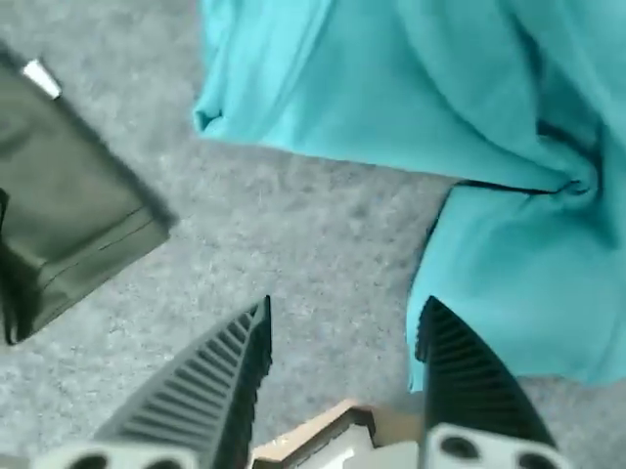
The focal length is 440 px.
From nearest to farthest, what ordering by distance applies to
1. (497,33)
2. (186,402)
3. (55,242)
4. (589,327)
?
(186,402) < (497,33) < (55,242) < (589,327)

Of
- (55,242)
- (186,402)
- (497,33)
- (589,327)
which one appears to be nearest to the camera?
(186,402)

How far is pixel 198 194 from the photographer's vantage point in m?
0.193

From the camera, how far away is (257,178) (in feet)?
0.625

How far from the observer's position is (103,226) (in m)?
0.190

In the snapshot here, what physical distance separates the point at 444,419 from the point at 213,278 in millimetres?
146

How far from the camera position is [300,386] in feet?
0.773

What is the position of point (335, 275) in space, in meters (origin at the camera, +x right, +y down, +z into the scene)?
(0.012, 0.019, 0.209)

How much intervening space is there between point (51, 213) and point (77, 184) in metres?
0.020

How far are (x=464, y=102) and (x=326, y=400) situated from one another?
16.3 centimetres

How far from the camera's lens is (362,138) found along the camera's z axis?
0.185m

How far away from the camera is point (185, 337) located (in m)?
0.222

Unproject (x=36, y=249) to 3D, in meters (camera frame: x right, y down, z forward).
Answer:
(-0.121, 0.006, 0.195)

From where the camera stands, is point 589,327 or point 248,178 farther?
point 589,327

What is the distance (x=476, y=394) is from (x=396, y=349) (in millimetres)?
142

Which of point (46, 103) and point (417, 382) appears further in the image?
point (417, 382)

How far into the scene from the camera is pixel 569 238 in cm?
20.1

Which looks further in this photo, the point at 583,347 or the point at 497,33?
the point at 583,347

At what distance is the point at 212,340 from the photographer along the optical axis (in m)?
0.107

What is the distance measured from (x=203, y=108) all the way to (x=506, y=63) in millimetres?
120

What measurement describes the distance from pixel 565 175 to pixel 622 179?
22mm

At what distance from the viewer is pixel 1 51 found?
167mm

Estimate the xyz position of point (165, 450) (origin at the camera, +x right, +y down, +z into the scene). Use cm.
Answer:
(-2.4, 3.5, 7.2)
